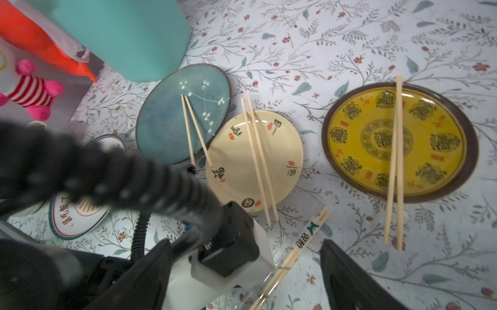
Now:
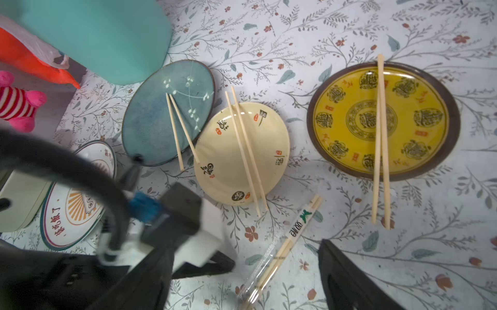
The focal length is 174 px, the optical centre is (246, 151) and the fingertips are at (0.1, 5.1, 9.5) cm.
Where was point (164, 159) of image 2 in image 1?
[176, 159]
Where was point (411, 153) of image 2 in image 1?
[426, 176]
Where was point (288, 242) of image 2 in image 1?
[293, 253]
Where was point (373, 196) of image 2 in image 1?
[385, 216]
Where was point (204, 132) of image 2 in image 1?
[218, 137]
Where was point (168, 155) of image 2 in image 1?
[180, 156]
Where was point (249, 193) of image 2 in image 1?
[259, 201]
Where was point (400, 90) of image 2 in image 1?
[417, 113]
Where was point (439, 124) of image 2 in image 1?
[456, 150]
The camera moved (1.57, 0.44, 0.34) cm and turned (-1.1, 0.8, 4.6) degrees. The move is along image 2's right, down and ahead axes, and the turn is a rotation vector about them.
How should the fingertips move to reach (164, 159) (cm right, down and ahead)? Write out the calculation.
Same point in image 1: (176, 159)
Lens distortion: small
Without the rotation = (176, 159) rotated by (1.1, -0.8, -4.6) degrees = (174, 161)
Parallax in x = 174 − 164 = 10 px
Pixels from centre = 174 − 246 = -72 px
Depth = (focal length × move right − pixels from centre × move ahead) / parallax = (174 × 1.57 − (-72) × 0.34) / 10 = (273.18 − (-24.48)) / 10 = 297.66 / 10 = 29.8 cm
Right of the camera ≈ -14.1 cm
Down from the camera ≈ 1.2 cm
Offset = (right, down, depth) − fingertips = (-14.1, 1.2, 29.8) − (0.1, 5.1, 9.5) = (-14.2, -3.9, 20.3) cm
Would closing now pinch that exact spot? no
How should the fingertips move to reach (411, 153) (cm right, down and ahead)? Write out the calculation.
Same point in image 1: (426, 176)
Lens distortion: small
Without the rotation = (426, 176) rotated by (1.1, -0.8, -4.6) degrees = (422, 158)
Parallax in x = 422 − 411 = 11 px
Pixels from centre = 422 − 246 = 176 px
Depth = (focal length × move right − pixels from centre × move ahead) / parallax = (174 × 1.57 − 176 × 0.34) / 11 = (273.18 − 59.84) / 11 = 213.34 / 11 = 19.4 cm
Right of the camera = (x − centre x) × depth / focal length = (411 − 246) × 19.4 / 174 = 18.4 cm
Down from the camera = (y − centre y) × depth / focal length = (153 − 151) × 19.4 / 174 = 0.2 cm
Offset = (right, down, depth) − fingertips = (18.4, 0.2, 19.4) − (0.1, 5.1, 9.5) = (18.3, -4.9, 9.9) cm
Would closing now pinch that exact spot? no
